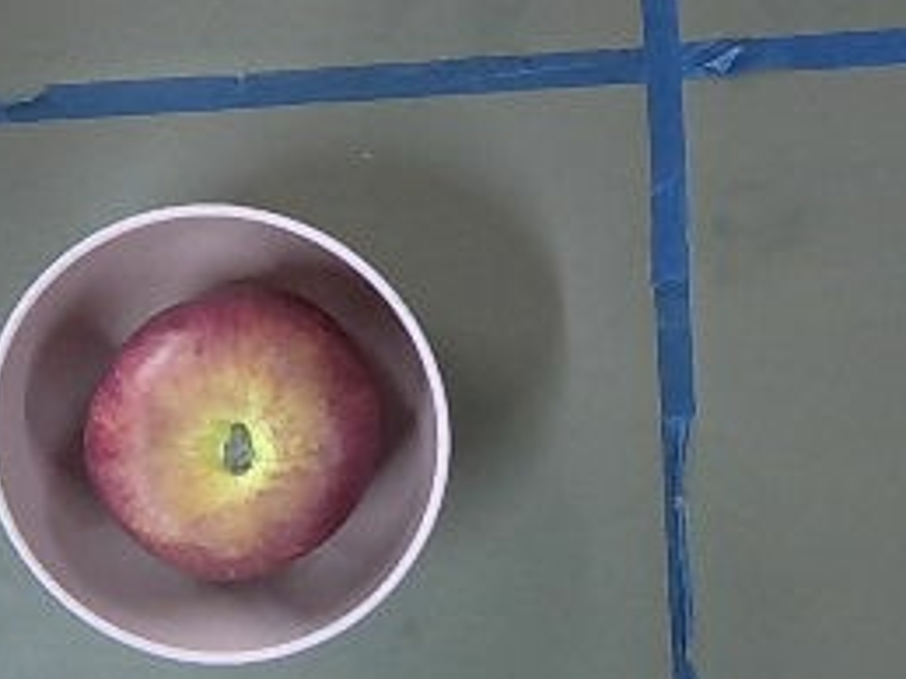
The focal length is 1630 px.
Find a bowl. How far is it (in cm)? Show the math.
Location: (155, 260)
Edges: (216, 204), (216, 663)
Size in pixels = 663 - 204 = 459 px
Actual size ~ 12.0 cm
Distance = focal length * actual size / size in pixels = 1630 * 12.0 / 459 = 42.6 cm
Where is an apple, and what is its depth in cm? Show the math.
Location: (232, 442)
Edges: (132, 534), (339, 326)
Size in pixels = sqrt((339 - 132)**2 + (534 - 326)**2) = 293 px
Actual size ~ 7.3 cm
Distance = focal length * actual size / size in pixels = 1630 * 7.3 / 293 = 40.6 cm
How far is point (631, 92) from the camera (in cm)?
45.3
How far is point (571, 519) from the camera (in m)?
0.470
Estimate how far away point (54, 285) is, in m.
0.414
